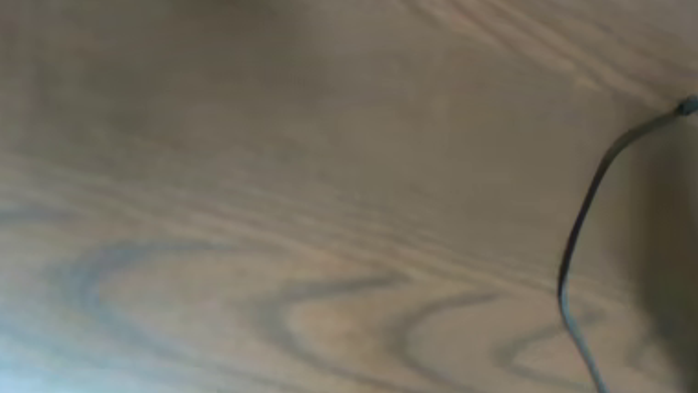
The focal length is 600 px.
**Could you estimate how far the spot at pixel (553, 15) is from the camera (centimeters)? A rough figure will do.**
48

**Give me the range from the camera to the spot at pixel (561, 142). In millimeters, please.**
479

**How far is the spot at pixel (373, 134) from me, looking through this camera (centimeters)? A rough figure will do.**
40

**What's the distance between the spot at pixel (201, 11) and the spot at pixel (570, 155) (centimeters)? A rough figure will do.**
30

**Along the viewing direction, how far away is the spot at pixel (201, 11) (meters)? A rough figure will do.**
0.36

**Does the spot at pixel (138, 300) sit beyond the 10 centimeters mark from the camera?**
yes

